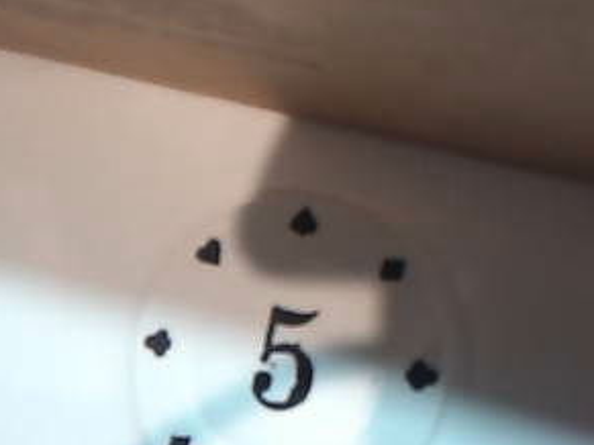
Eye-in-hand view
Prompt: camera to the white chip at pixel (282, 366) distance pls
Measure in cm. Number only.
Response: 11

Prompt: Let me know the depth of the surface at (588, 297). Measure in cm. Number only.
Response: 10

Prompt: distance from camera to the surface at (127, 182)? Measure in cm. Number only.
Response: 12

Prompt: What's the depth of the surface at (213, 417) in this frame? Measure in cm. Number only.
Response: 11

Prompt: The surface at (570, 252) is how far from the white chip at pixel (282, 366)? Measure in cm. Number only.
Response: 4

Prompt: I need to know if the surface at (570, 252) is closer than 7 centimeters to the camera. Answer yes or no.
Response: No

